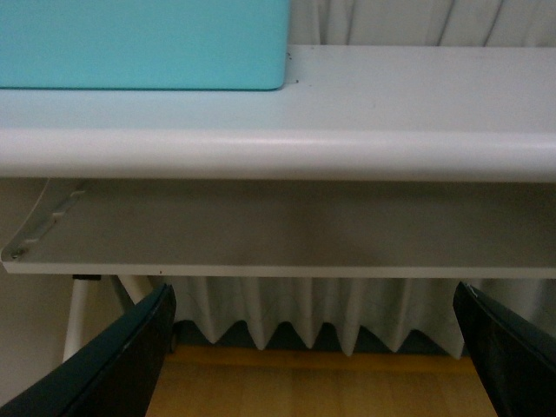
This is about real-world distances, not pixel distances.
the point at <287, 385>–the point at <135, 149> distance: 791 millimeters
the point at <109, 335> depth (from camera): 76 millimeters
the point at <514, 392> distance from lens: 78 millimeters
estimated depth of the point at <287, 385>: 835 millimeters
the point at <148, 90> observed depth: 279 millimeters
camera-to-point at <135, 149> distance: 193 millimeters
